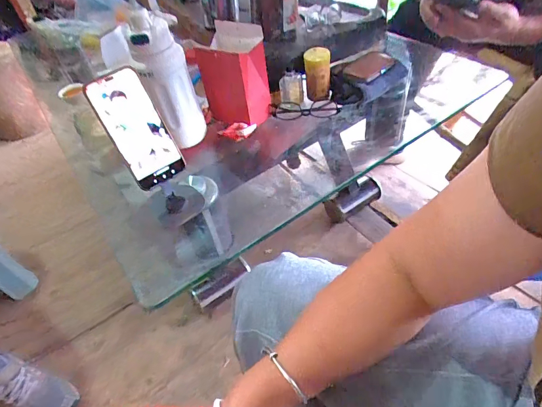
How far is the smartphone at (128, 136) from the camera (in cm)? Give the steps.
Edge pixels: (104, 74), (165, 181)
Real span parallel to the image plane ≈ 17.5 cm
Span in pixels = √((165 - 104)² + (181 - 74)²) = 123 px
Focal length ≈ 370 px
Distance from the camera = focal length × real span / span in pixels = 370 × 17.5 / 123 = 52.6 cm
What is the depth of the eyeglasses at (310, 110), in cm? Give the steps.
Edge pixels: (270, 112), (341, 108)
Real span parallel to the image plane ≈ 14.5 cm
Span in pixels = √((341 - 270)² + (112 - 108)²) = 71 px
Distance from the camera = focal length × real span / span in pixels = 370 × 14.5 / 71 = 75.6 cm
